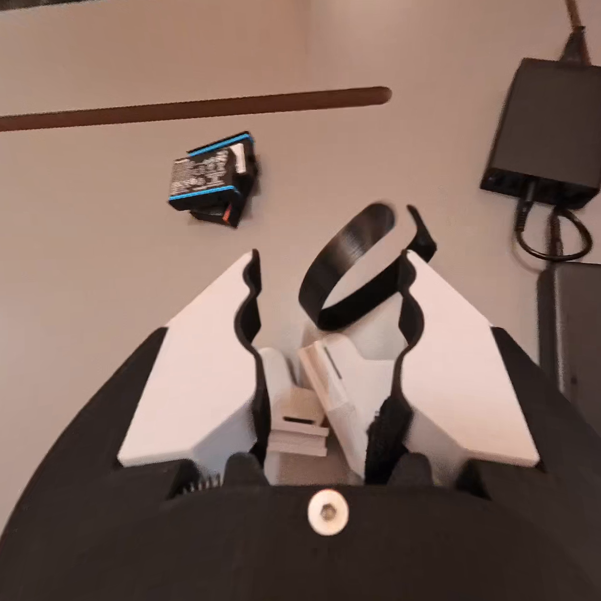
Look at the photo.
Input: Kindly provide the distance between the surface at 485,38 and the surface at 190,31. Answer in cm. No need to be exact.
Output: 29 cm
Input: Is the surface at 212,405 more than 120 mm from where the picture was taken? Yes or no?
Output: no
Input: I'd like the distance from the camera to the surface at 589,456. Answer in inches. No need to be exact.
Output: 2 in
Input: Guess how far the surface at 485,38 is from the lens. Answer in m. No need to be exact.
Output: 0.26 m
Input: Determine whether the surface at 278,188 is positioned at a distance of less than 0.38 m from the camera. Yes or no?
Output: yes
